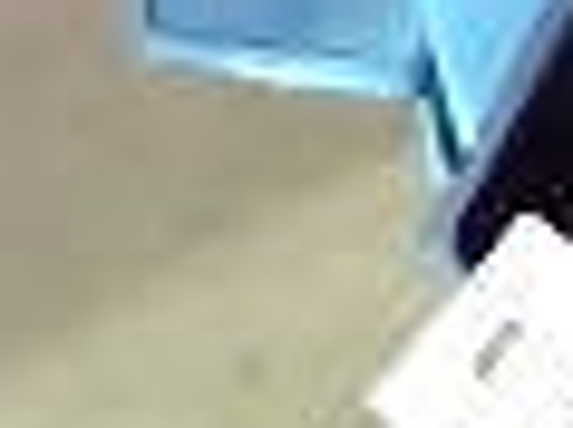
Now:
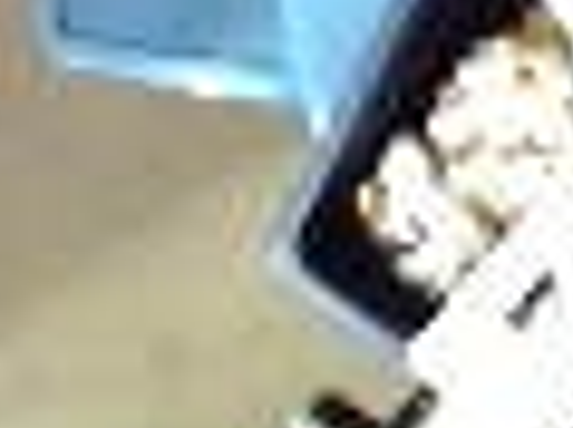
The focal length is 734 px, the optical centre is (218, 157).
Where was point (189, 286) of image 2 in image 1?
[273, 290]
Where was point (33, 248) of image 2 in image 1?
[112, 251]
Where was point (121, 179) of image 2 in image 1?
[204, 182]
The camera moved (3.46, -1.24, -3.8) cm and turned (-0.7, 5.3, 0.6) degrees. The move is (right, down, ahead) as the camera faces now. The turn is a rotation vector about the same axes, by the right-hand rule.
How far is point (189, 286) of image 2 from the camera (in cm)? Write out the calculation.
Same point in image 1: (273, 290)
Lens distortion: small
With the camera's turn undone = (273, 290) rotated by (0.7, -5.3, -0.6) degrees = (206, 280)
Shift in x = 206 - 189 = 17 px
Pixels from centre = 206 - 218 = -12 px
Depth = (focal length · move right - pixels from centre · move ahead) / shift = (734 · 3.46 - (-12) · (-3.8)) / 17 = (2539.64 - 45.6) / 17 = 2494.04 / 17 = 146.7 cm
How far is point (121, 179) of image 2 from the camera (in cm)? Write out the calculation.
Same point in image 1: (204, 182)
Lens distortion: small
With the camera's turn undone = (204, 182) rotated by (0.7, -5.3, -0.6) degrees = (136, 174)
Shift in x = 136 - 121 = 15 px
Pixels from centre = 136 - 218 = -82 px
Depth = (focal length · move right - pixels from centre · move ahead) / shift = (734 · 3.46 - (-82) · (-3.8)) / 15 = (2539.64 - 311.6) / 15 = 2228.04 / 15 = 148.5 cm
